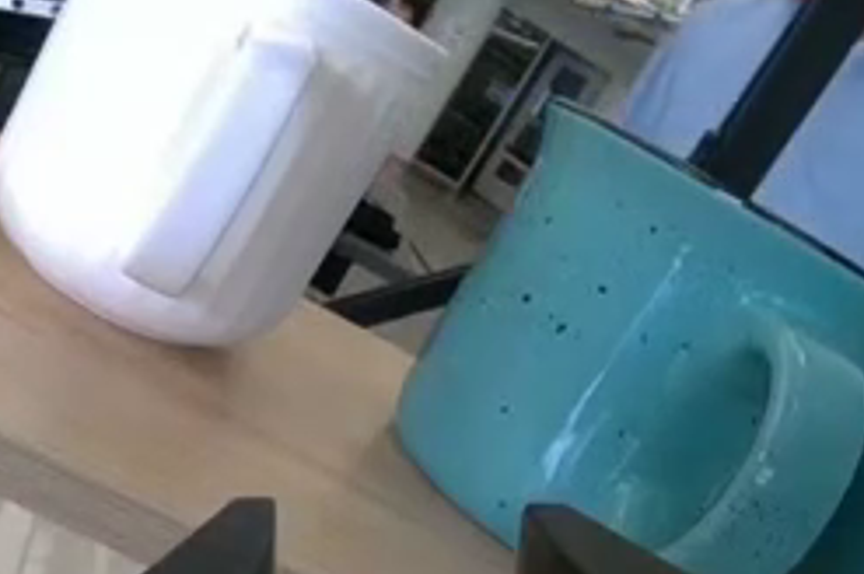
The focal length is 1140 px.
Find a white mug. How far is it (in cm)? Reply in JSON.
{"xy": [204, 110], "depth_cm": 23.2}
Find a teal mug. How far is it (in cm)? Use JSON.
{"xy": [676, 358], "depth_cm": 24.9}
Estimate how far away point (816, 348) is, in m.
0.23
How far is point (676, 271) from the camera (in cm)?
24.7
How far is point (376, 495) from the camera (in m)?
0.27
